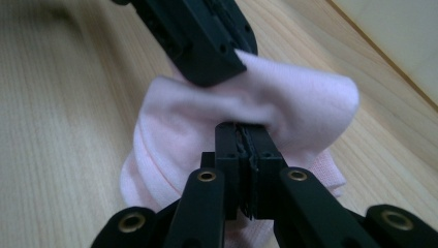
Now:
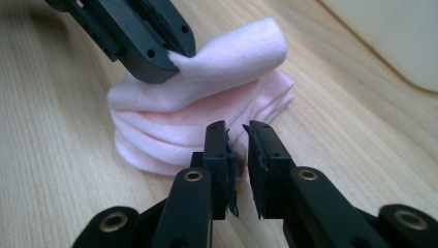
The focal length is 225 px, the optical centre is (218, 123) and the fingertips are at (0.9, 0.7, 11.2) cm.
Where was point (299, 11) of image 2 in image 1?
[328, 31]
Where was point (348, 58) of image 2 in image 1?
[382, 87]
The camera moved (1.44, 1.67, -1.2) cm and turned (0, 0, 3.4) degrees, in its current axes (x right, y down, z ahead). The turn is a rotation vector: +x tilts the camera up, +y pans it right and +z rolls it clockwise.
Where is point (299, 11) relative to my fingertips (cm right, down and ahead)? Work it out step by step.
Same point in image 1: (328, 31)
Lens distortion: small
Without the rotation = (328, 31) rotated by (0, 0, -3.4) degrees = (322, 25)
Parallax in x = 322 − 299 = 23 px
Pixels from centre = 322 − 218 = 104 px
Depth = (focal length × move right − pixels from centre × move ahead) / parallax = (225 × 1.44 − 104 × (-1.2)) / 23 = (324 − (-124.8)) / 23 = 448.8 / 23 = 19.5 cm
Right of the camera = (x − centre x) × depth / focal length = (299 − 218) × 19.5 / 225 = 7.0 cm
Down from the camera = (y − centre y) × depth / focal length = (11 − 123) × 19.5 / 225 = -9.7 cm
From the fingertips = (right, down, depth) − fingertips = (7.0, -9.7, 19.5) − (0.9, 0.7, 11.2) = (6.1, -10.4, 8.3) cm
Between the fingers? no
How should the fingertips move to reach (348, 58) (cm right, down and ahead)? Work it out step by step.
Same point in image 1: (382, 87)
Lens distortion: small
Without the rotation = (382, 87) rotated by (0, 0, -3.4) degrees = (380, 77)
Parallax in x = 380 − 348 = 32 px
Pixels from centre = 380 − 218 = 162 px
Depth = (focal length × move right − pixels from centre × move ahead) / parallax = (225 × 1.44 − 162 × (-1.2)) / 32 = (324 − (-194.4)) / 32 = 518.4 / 32 = 16.2 cm
Right of the camera = (x − centre x) × depth / focal length = (348 − 218) × 16.2 / 225 = 9.4 cm
Down from the camera = (y − centre y) × depth / focal length = (58 − 123) × 16.2 / 225 = -4.7 cm
From the fingertips = (right, down, depth) − fingertips = (9.4, -4.7, 16.2) − (0.9, 0.7, 11.2) = (8.5, -5.4, 5.0) cm
Between the fingers? no
